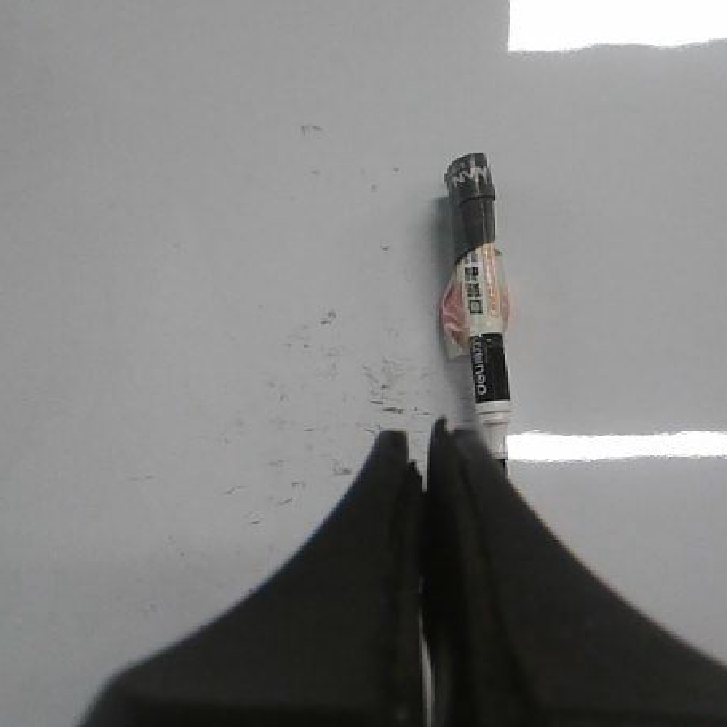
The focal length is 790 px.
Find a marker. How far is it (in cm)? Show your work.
Position in the image: (475, 304)
Opposite edges: (470, 154), (478, 417)
Size in the image = sqrt((478 - 470)^2 + (417 - 154)^2) = 263 px
Physical size ≈ 11.1 cm
Depth = focal length * physical size / size in the image = 790 * 11.1 / 263 = 33.3 cm
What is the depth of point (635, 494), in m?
0.34
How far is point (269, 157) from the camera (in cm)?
36.6
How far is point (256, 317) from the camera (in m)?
0.35
